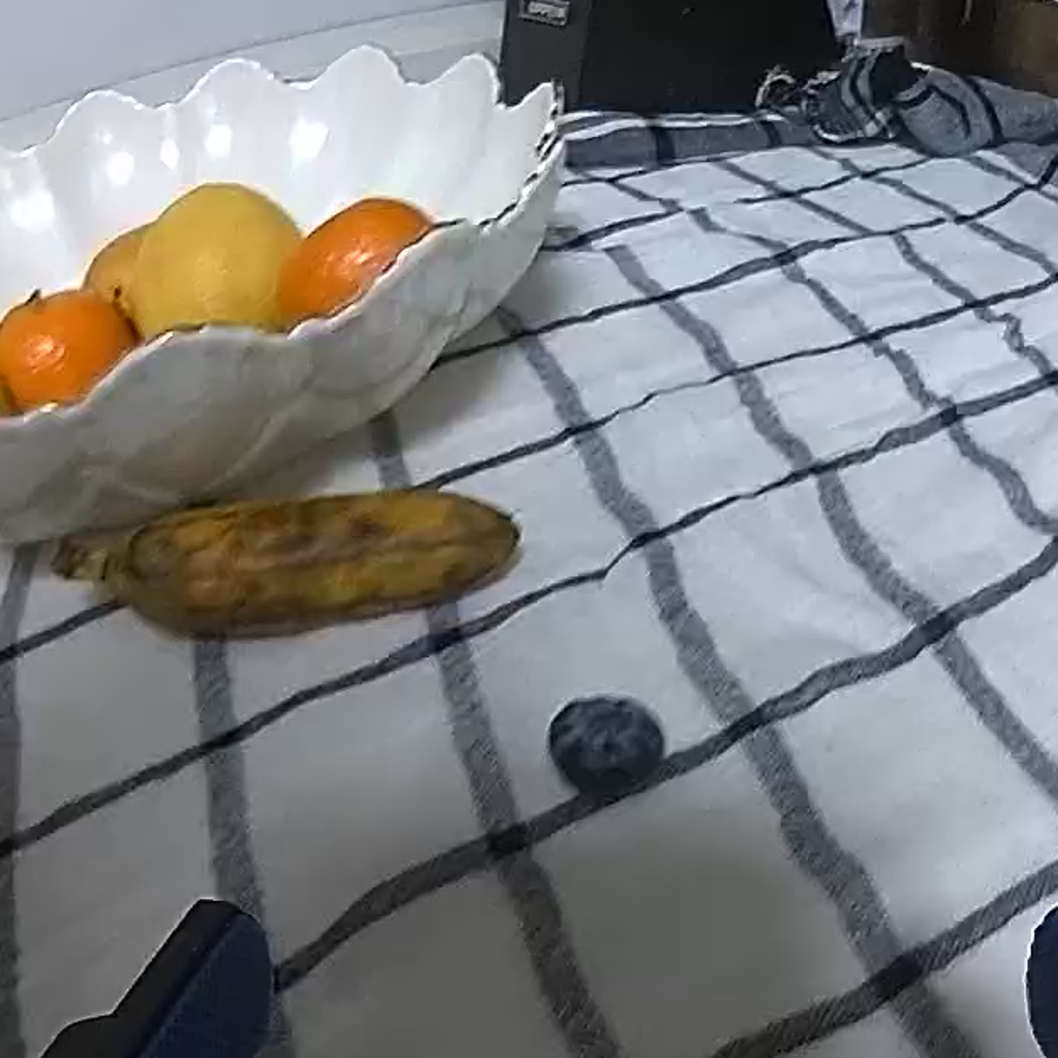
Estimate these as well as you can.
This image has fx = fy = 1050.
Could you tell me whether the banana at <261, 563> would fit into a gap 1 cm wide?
No
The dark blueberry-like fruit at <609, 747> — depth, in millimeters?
Roughly 189 mm
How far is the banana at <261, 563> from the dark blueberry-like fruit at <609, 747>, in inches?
Roughly 3.4 in
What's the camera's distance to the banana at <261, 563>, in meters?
Roughly 0.210 m
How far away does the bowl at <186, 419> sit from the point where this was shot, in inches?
Roughly 7.9 in
